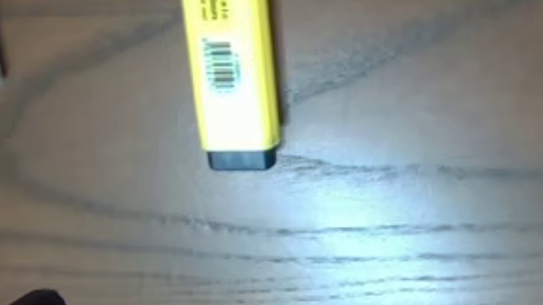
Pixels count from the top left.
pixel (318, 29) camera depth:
7.4 in.
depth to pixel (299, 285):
8.8 in.
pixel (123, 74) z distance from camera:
8.1 in.
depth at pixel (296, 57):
7.6 in.
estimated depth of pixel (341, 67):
7.5 in.
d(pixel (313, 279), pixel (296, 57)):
3.2 in.
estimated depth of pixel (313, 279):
8.7 in.
